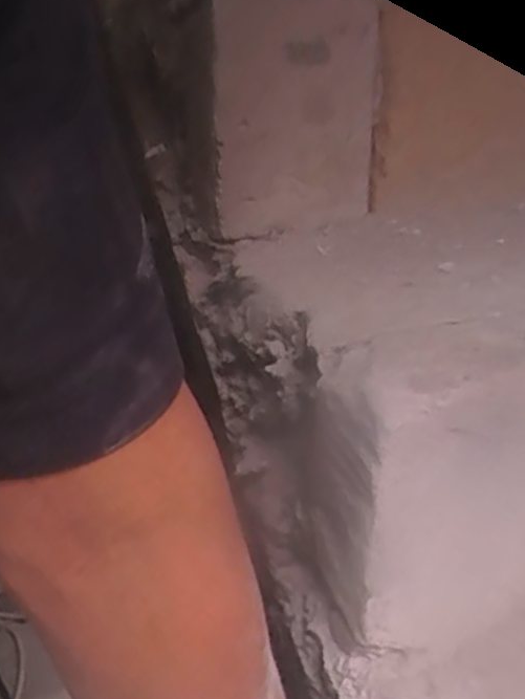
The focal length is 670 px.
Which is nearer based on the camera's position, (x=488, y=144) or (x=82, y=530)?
(x=82, y=530)

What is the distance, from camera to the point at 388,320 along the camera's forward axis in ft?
1.462

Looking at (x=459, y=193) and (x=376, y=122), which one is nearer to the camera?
(x=376, y=122)

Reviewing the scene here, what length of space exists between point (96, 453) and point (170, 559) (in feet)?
0.144

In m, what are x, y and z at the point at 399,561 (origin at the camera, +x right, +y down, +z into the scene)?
(0.083, 0.127, 0.407)

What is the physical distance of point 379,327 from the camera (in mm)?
429

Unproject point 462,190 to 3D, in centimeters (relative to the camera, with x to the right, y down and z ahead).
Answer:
(21.6, -17.2, 71.2)

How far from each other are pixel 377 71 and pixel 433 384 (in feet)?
1.114

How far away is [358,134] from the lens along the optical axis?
0.591m

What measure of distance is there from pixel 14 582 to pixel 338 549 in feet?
0.830

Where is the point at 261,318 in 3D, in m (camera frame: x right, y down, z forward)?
(-0.001, -0.023, 0.494)

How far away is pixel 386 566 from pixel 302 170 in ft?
1.121

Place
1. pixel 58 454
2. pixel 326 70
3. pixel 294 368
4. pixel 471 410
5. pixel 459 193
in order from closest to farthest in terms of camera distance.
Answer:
1. pixel 58 454
2. pixel 471 410
3. pixel 294 368
4. pixel 326 70
5. pixel 459 193

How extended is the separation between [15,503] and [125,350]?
0.189ft

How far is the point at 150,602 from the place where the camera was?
217 mm

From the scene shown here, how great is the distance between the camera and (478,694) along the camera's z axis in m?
0.461

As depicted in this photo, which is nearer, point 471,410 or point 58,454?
point 58,454

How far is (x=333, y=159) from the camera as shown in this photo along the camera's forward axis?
59.1cm

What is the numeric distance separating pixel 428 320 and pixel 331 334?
6.7 cm

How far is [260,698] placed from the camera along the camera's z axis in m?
0.237

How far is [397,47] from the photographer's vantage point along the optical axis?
0.656 m

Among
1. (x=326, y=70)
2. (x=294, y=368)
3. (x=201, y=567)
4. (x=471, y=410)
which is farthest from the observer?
(x=326, y=70)

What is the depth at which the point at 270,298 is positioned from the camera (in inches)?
19.24
